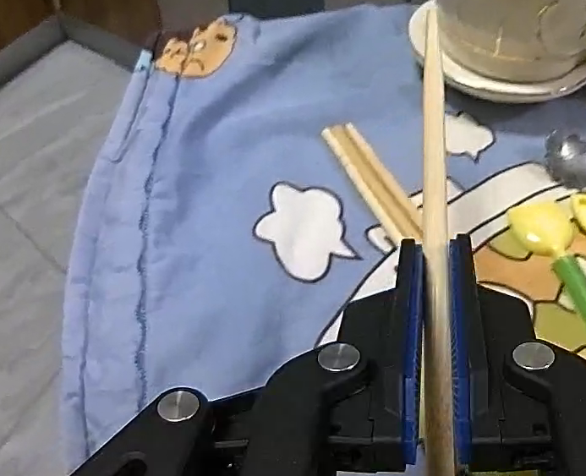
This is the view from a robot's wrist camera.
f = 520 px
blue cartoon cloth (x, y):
[201, 229]
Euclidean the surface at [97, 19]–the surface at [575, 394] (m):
1.241
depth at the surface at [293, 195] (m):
0.213
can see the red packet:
no
